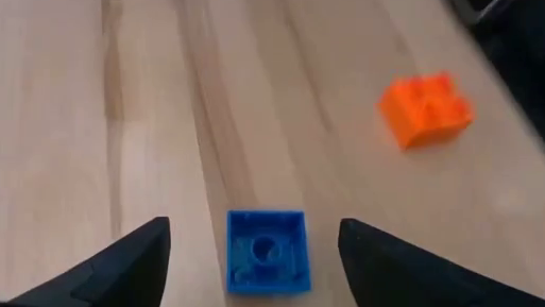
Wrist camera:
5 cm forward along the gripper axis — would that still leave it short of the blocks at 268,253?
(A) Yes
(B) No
B

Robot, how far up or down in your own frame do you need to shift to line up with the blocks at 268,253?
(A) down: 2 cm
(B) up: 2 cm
A

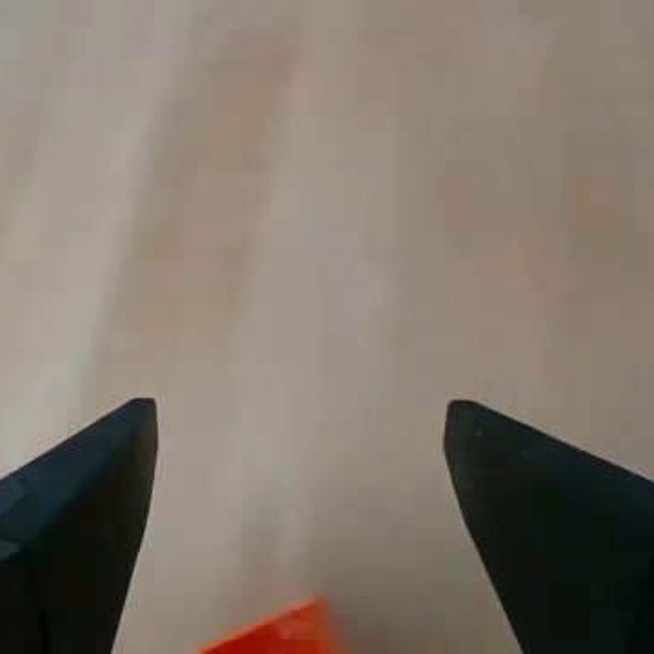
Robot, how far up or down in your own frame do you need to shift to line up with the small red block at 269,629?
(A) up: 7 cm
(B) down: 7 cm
B

